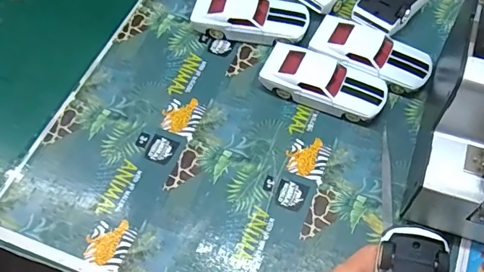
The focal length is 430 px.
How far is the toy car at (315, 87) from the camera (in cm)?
44.9
